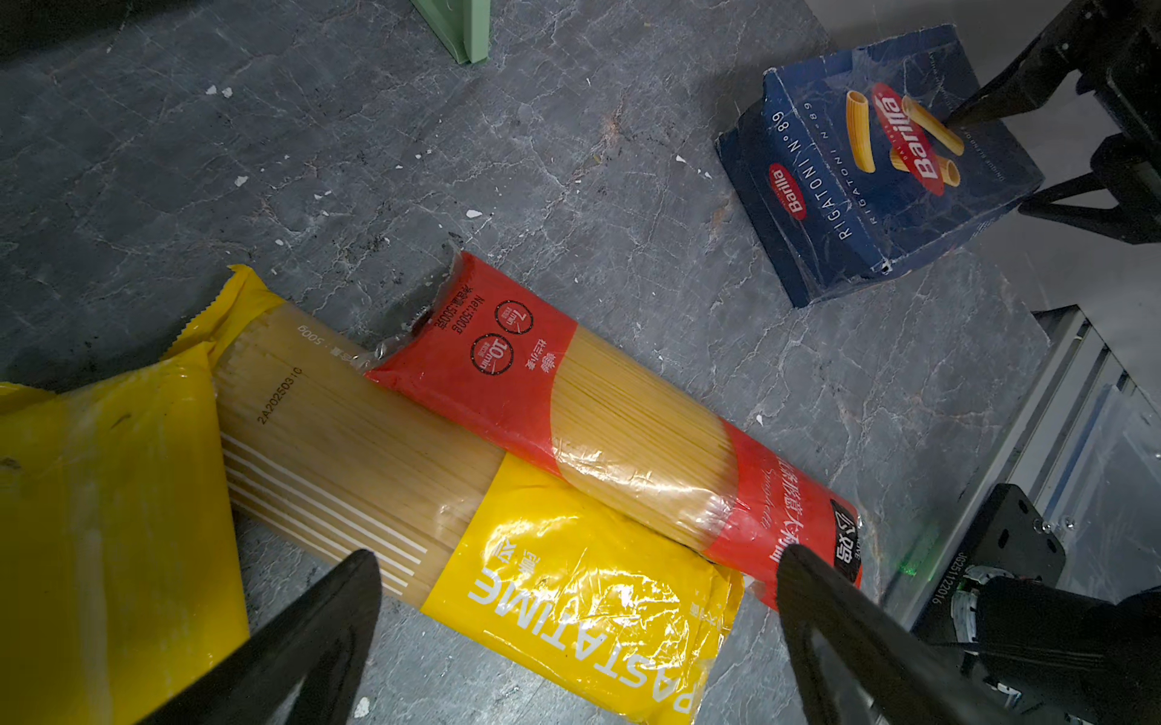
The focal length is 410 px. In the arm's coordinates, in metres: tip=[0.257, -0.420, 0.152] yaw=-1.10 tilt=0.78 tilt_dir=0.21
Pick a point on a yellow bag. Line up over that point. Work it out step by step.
Yellow bag: pixel (123, 610)
Spot straight below the gripper: (518, 521)
Error right in the image ≈ -0.144 m
Error up in the image ≈ -0.023 m
Image right, in the arm's axes = (cos(yaw), sin(yaw)) = (cos(-1.10), sin(-1.10)) = (0.454, -0.891)
Image up, in the arm's axes = (-sin(yaw), cos(yaw)) = (0.891, 0.454)
Move = error right × image right + error up × image up = -0.144 × (0.454, -0.891) + (-0.023) × (0.891, 0.454) = (-0.086, 0.118) m
Target = tip + move = (0.257, -0.420) + (-0.086, 0.118) = (0.171, -0.302) m
Length of the move = √((-0.086)² + 0.118²) = 0.146 m
Lined up before the move (within 0.02 m)? 0.146 ≥ 0.02, so no
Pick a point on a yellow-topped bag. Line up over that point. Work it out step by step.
Yellow-topped bag: pixel (510, 554)
Spot straight below the gripper: (518, 521)
Error right in the image ≈ -0.004 m
Error up in the image ≈ -0.014 m
Image right, in the arm's axes = (cos(yaw), sin(yaw)) = (cos(-1.10), sin(-1.10)) = (0.454, -0.891)
Image up, in the arm's axes = (-sin(yaw), cos(yaw)) = (0.891, 0.454)
Move = error right × image right + error up × image up = -0.004 × (0.454, -0.891) + (-0.014) × (0.891, 0.454) = (-0.014, -0.003) m
Target = tip + move = (0.257, -0.420) + (-0.014, -0.003) = (0.243, -0.423) m
Length of the move = √((-0.014)² + (-0.003)²) = 0.014 m
Lined up before the move (within 0.02 m)? 0.014 < 0.02, so yes
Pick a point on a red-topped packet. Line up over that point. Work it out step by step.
Red-topped packet: pixel (481, 358)
Spot straight below the gripper: (518, 521)
Error right in the image ≈ -0.023 m
Error up in the image ≈ 0.071 m
Image right, in the arm's axes = (cos(yaw), sin(yaw)) = (cos(-1.10), sin(-1.10)) = (0.454, -0.891)
Image up, in the arm's axes = (-sin(yaw), cos(yaw)) = (0.891, 0.454)
Move = error right × image right + error up × image up = -0.023 × (0.454, -0.891) + 0.071 × (0.891, 0.454) = (0.053, 0.053) m
Target = tip + move = (0.257, -0.420) + (0.053, 0.053) = (0.310, -0.367) m
Length of the move = √(0.053² + 0.053²) = 0.075 m
Lined up before the move (within 0.02 m)? 0.075 ≥ 0.02, so no
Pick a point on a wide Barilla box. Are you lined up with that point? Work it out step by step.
Wide Barilla box: pixel (868, 190)
Spot straight below the gripper: (518, 521)
Error right in the image ≈ 0.216 m
Error up in the image ≈ 0.185 m
Image right, in the arm's axes = (cos(yaw), sin(yaw)) = (cos(-1.10), sin(-1.10)) = (0.454, -0.891)
Image up, in the arm's axes = (-sin(yaw), cos(yaw)) = (0.891, 0.454)
Move = error right × image right + error up × image up = 0.216 × (0.454, -0.891) + 0.185 × (0.891, 0.454) = (0.263, -0.108) m
Target = tip + move = (0.257, -0.420) + (0.263, -0.108) = (0.520, -0.528) m
Length of the move = √(0.263² + (-0.108)²) = 0.284 m
Lined up (within 0.02 m)? 0.284 ≥ 0.02, so no
